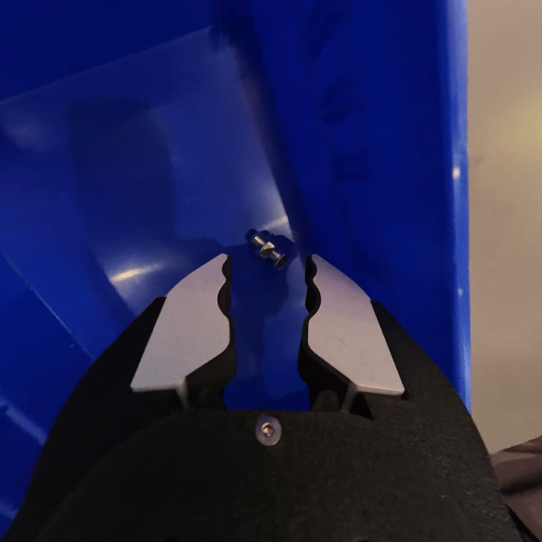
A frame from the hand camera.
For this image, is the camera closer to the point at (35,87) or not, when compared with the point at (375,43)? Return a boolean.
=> False
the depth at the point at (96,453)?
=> Somewhere near 0.048 meters.
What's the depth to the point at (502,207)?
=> The depth is 0.179 meters.
